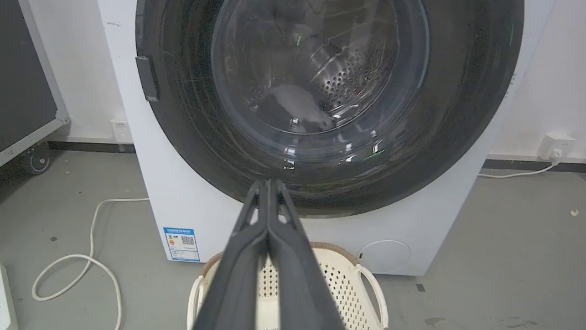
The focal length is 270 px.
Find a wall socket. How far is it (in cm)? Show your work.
Position in the image: (557, 141)
Endpoints: (542, 141), (568, 154)
Size in pixels = √((568 − 542)² + (154 − 141)²) = 29 px
Physical size ≈ 10.6 cm
Distance = focal length × physical size ÷ size in pixels = 270 × 10.6 ÷ 29 = 98.7 cm
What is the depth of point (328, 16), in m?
0.38
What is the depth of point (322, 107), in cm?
46.1
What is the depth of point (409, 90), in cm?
40.5
